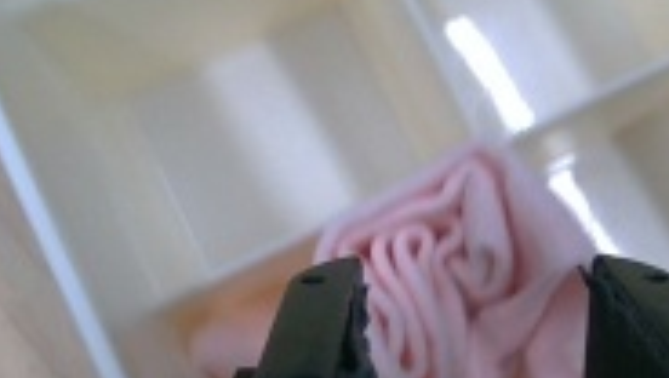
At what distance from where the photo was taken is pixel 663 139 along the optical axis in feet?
0.61

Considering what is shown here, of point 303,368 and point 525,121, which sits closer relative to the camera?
point 303,368

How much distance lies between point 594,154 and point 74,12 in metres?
0.12

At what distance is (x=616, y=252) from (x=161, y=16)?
4.44 inches

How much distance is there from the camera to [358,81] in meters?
0.19

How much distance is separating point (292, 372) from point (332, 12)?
135 mm

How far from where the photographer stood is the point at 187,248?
0.603 feet

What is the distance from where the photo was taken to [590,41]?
19.3 cm

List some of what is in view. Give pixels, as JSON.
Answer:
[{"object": "rolled pink cloth", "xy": [467, 321]}]

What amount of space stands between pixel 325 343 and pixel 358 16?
0.391 ft

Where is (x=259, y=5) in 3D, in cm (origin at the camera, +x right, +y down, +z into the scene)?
(-1.6, -4.0, 17.9)

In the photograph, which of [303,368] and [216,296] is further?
[216,296]

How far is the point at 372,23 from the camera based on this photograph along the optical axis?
0.583ft

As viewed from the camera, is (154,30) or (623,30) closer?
(154,30)

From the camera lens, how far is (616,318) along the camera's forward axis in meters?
0.09

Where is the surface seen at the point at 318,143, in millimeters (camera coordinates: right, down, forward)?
(-3, -10, 188)

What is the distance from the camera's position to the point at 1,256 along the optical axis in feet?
0.61

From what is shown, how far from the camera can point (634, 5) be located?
19.1 cm
